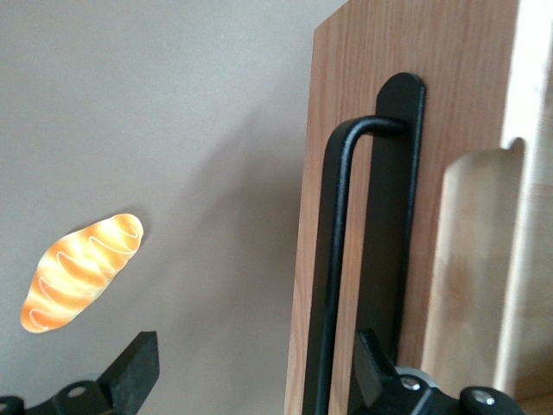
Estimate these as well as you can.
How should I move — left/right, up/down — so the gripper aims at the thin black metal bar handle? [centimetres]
right by 6.3 cm, up by 9.2 cm

